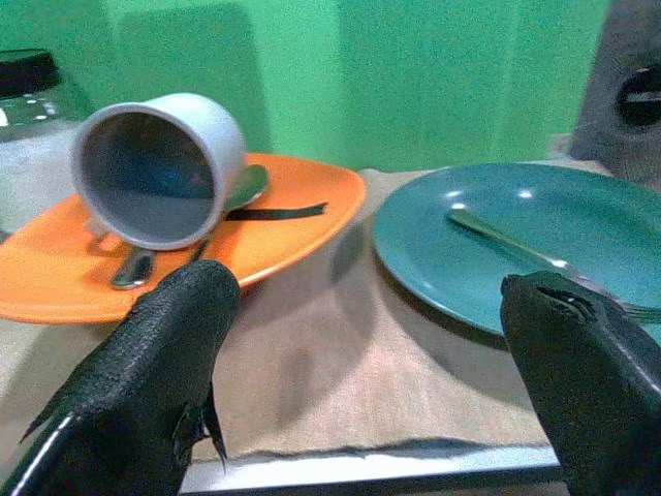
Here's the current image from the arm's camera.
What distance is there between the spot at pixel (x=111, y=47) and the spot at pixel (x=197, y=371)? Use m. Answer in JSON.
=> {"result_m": 0.415}
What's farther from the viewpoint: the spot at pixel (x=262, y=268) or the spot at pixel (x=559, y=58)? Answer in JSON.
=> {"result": "spot at pixel (x=559, y=58)"}
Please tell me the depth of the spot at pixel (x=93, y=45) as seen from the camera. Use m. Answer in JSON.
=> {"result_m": 0.385}
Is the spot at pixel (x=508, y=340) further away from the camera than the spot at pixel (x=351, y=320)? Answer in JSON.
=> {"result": false}
